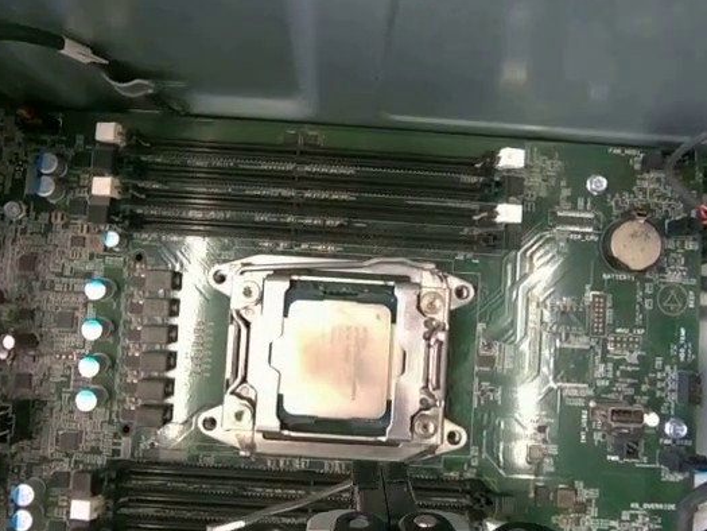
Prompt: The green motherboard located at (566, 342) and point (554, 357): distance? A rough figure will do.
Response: Approx. 8mm.

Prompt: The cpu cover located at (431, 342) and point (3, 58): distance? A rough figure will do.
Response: Approx. 173mm.

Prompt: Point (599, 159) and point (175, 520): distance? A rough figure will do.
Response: Approx. 217mm.

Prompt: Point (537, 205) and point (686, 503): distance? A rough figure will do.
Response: Approx. 122mm.

